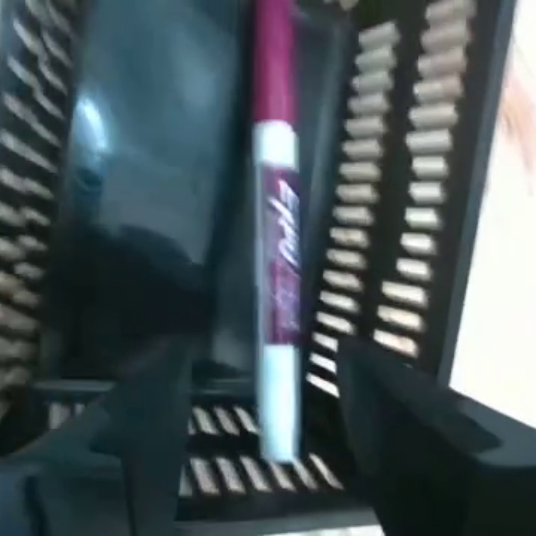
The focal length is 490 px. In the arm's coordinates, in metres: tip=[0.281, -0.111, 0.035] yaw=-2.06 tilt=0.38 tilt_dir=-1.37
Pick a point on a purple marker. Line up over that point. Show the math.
Purple marker: at (273, 131)
Going straight down, the gripper lands at: (212, 315)
Gap right in the picture ≈ 0.013 m
Gap up in the picture ≈ 0.053 m
Picture right, in the arm's axes = (cos(yaw), sin(yaw)) = (cos(-2.06), sin(-2.06)) = (-0.470, -0.883)
Picture up, in the arm's axes = (-sin(yaw), cos(yaw)) = (0.883, -0.470)
Move = gap right * picture right + gap up * picture up = 0.013 * (-0.470, -0.883) + 0.053 * (0.883, -0.470) = (0.041, -0.036) m
Goal = tip + move = (0.281, -0.111) + (0.041, -0.036) = (0.322, -0.147) m
Length of the move = sqrt(0.041^2 + (-0.036)^2) = 0.055 m
Lined up to begin with (within 0.02 m)? 0.055 >= 0.02, so no
